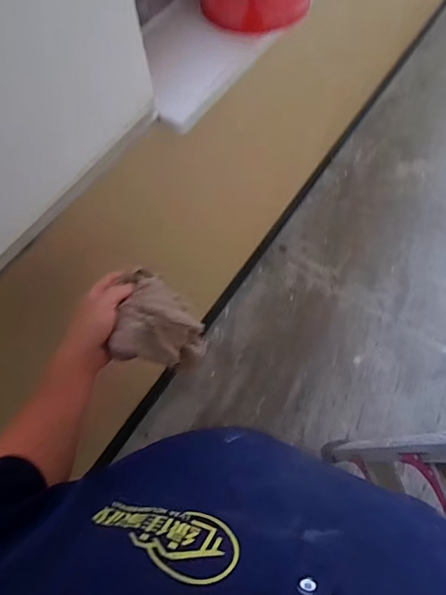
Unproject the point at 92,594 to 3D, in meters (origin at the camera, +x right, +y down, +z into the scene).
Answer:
(-0.065, 0.149, 0.207)

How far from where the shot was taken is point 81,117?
0.611 meters

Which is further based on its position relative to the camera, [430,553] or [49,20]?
[49,20]

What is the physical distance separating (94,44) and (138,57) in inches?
3.08

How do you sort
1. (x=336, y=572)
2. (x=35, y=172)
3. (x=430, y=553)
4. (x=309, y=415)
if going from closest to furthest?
(x=336, y=572), (x=430, y=553), (x=35, y=172), (x=309, y=415)

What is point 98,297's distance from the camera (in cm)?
48.5

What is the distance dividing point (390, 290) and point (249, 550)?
4.607 feet

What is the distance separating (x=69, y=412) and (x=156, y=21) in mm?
707

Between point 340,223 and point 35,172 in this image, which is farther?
point 340,223

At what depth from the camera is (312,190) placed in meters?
1.717

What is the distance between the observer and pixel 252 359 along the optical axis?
141.7cm

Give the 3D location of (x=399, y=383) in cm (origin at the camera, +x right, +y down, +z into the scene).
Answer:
(57.8, 28.2, 135.5)

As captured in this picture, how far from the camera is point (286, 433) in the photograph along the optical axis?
1.318 metres

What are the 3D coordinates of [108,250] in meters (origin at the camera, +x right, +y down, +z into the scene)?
(-0.241, -0.100, 0.875)

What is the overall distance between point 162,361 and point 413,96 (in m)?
1.976

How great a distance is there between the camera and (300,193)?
1.634 meters

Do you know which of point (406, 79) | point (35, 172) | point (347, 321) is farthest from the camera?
point (406, 79)

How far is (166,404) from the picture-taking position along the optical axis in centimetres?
136.1

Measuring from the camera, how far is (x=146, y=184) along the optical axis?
0.914 metres

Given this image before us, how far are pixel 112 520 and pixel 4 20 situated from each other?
49.3 centimetres

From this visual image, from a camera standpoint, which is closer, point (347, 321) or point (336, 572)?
point (336, 572)

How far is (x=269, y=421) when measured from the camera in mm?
1331

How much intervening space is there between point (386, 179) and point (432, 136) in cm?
33.3
